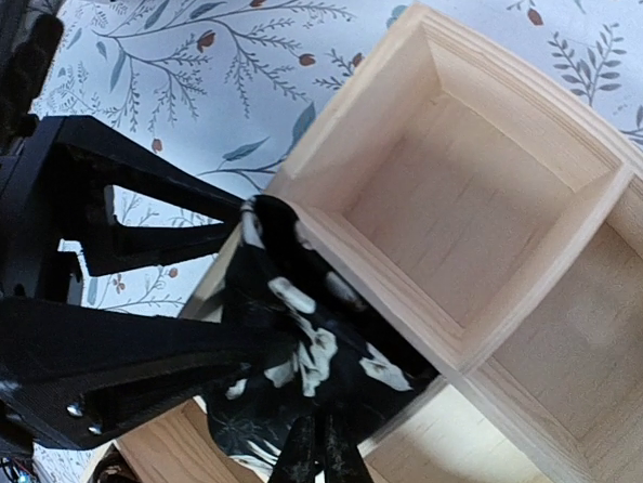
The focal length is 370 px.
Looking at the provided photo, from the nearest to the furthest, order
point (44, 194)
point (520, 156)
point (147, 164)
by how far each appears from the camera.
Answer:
point (44, 194), point (147, 164), point (520, 156)

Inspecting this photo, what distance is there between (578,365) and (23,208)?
19.4 cm

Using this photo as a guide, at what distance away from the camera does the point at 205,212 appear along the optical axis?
0.123 metres

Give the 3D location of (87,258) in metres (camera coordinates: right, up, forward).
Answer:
(-0.093, -0.007, 0.127)

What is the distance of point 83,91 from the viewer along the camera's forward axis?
0.265 m

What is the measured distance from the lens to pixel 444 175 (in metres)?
0.145

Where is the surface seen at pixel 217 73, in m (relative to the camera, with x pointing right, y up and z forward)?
(-0.061, 0.099, 0.197)

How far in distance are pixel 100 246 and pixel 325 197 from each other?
0.088m

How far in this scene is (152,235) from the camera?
13.6 cm

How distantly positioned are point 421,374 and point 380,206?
3.18 inches

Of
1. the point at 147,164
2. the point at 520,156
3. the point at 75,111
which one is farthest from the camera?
the point at 75,111

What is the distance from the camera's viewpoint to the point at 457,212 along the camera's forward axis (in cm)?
14.2

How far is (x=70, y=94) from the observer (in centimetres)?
27.6

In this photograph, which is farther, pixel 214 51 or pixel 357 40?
pixel 214 51

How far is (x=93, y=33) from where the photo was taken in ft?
0.888

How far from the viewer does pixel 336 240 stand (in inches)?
4.59

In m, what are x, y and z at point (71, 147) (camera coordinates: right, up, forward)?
(-0.077, 0.029, 0.093)

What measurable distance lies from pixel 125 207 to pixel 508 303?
231mm

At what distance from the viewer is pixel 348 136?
11.7 centimetres

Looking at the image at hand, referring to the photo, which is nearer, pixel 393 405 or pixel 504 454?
pixel 393 405

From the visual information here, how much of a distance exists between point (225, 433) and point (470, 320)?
10.1 cm

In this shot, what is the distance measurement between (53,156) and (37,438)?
8.6cm

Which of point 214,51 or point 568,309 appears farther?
point 214,51
